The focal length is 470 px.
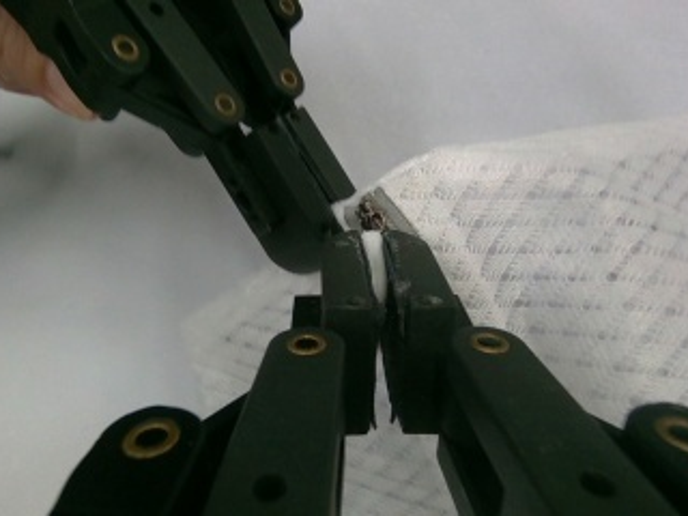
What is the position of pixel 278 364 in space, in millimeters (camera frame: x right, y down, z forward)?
(-9, 15, 66)

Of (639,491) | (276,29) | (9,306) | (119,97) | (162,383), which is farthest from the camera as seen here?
(9,306)

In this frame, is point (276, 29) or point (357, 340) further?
point (276, 29)

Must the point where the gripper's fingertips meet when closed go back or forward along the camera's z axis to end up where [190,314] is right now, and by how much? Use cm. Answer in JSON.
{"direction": "forward", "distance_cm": 6.1}

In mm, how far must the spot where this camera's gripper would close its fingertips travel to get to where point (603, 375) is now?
68

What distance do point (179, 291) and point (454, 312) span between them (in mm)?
133

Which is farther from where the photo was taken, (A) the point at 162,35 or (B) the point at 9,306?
(B) the point at 9,306

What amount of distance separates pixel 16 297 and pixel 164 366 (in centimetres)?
8.7

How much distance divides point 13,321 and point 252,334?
0.359 ft

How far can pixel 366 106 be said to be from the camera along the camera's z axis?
207 millimetres

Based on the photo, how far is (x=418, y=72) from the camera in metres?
0.21

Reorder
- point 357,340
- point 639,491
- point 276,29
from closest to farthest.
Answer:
point 639,491, point 357,340, point 276,29

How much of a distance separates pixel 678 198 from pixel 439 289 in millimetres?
115

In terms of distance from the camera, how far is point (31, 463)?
15.9 centimetres

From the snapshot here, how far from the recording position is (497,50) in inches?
8.10

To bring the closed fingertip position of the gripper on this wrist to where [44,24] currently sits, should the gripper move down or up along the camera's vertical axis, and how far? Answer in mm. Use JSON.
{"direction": "up", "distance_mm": 55}

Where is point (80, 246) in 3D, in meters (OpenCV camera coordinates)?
(-0.116, -0.005, 0.204)

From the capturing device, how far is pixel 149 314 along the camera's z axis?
17.8 cm

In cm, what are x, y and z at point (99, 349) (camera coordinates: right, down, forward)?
(-9.2, 3.5, 17.5)

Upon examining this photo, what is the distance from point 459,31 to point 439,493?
0.20 meters

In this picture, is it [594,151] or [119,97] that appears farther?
[594,151]

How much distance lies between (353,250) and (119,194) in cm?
16.3

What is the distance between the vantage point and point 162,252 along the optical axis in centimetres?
19.1

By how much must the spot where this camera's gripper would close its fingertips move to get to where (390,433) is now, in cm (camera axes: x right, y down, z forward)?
(0.3, 3.8, 0.7)

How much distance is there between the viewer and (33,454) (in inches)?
6.31

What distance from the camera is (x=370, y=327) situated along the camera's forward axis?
0.252 feet

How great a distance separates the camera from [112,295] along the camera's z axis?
0.19 meters
